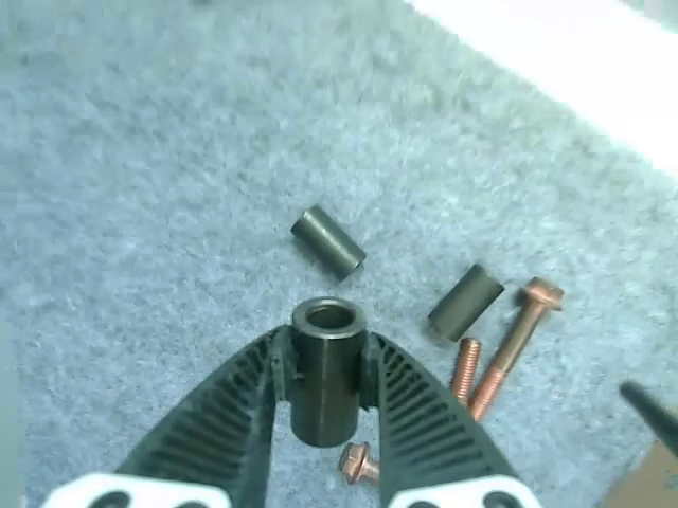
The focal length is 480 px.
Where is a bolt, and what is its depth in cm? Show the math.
Pixel: (356, 465)
Endpoints: (359, 445), (359, 479)
Size in pixels = 479 - 445 = 34 px
Actual size ≈ 1.6 cm
Distance from the camera = focal length × actual size / size in pixels = 480 × 1.6 / 34 = 22.6 cm
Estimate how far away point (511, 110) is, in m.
0.221
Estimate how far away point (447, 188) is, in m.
0.226
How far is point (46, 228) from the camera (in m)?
0.243
